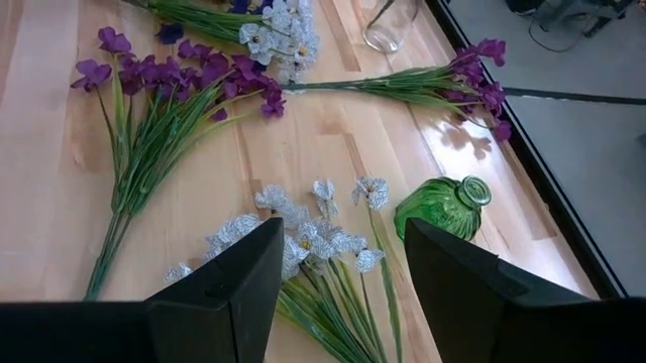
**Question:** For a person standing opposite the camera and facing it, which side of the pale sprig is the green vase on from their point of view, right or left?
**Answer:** Left.

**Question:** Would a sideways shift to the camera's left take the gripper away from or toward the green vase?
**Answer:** Away from.

